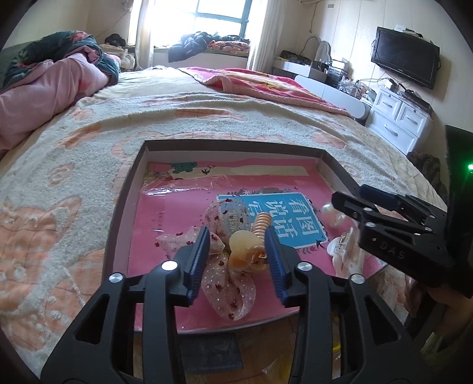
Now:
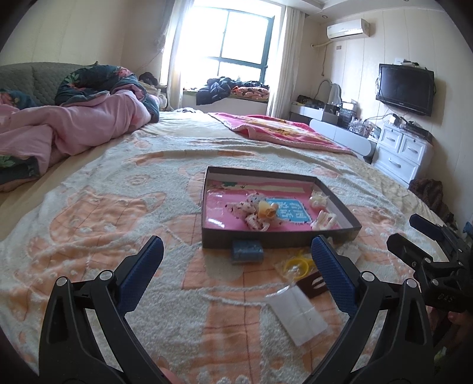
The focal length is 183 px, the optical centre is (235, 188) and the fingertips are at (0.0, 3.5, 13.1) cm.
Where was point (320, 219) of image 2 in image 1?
[349, 248]
